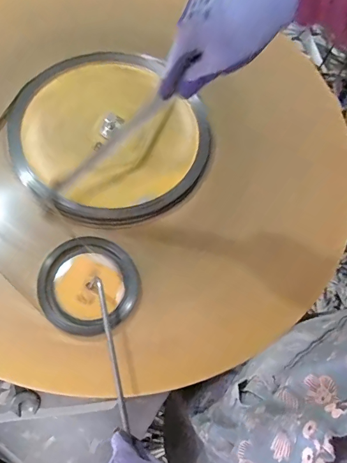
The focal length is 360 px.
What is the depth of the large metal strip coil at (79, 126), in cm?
60.1
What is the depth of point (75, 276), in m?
0.521
